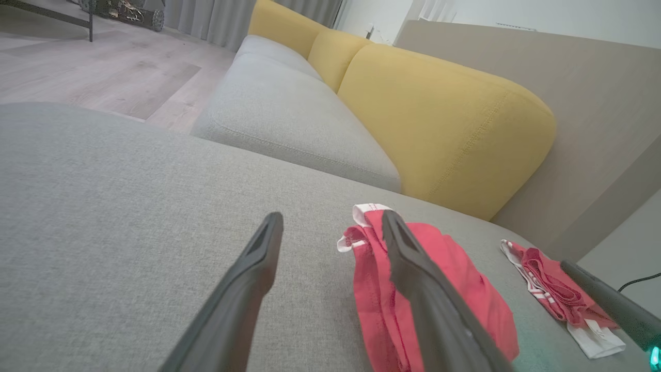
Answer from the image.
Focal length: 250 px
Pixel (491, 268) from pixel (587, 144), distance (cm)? 57.0 centimeters.
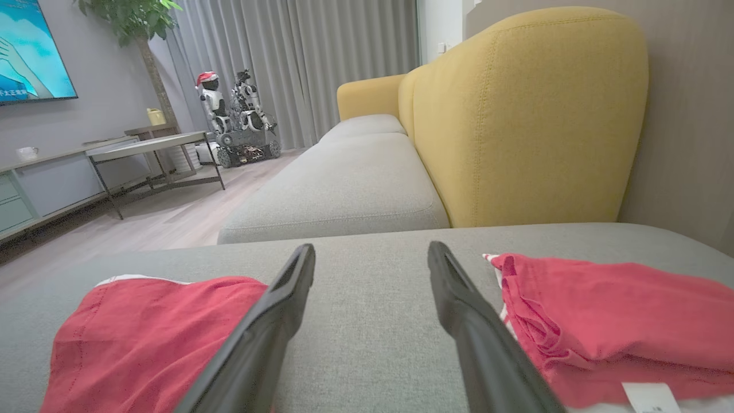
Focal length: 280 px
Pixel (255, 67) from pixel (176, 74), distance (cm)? 96.2 centimeters.
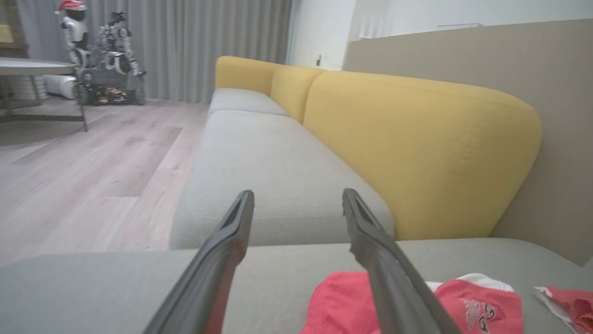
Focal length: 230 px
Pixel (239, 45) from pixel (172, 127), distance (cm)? 176.4 centimeters.
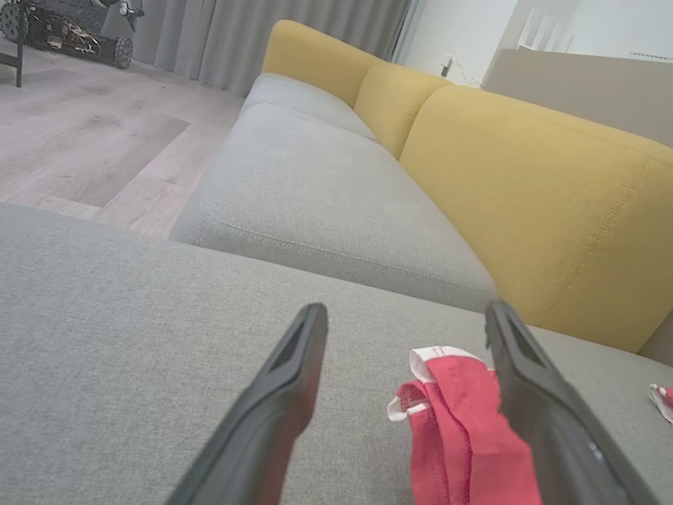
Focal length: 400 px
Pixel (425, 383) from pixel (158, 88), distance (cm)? 298.4 centimeters.
